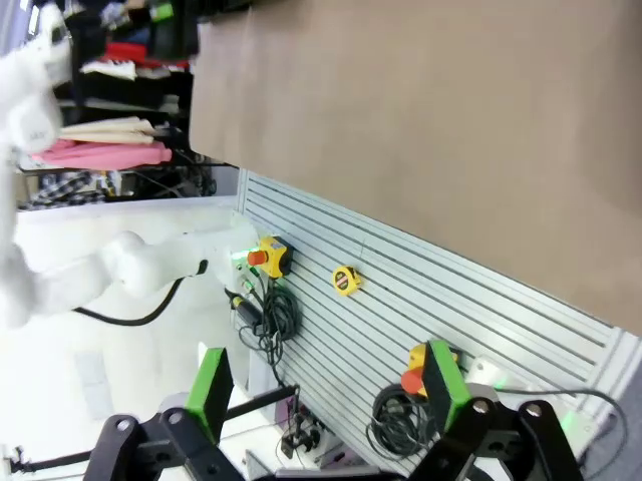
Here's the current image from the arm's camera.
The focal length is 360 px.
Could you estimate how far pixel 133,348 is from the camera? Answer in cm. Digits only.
179.9
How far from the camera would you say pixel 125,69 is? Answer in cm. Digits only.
141.1
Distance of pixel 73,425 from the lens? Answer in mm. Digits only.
1509
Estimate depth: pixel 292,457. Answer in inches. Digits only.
35.7
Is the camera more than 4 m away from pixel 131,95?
no
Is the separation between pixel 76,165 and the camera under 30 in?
no
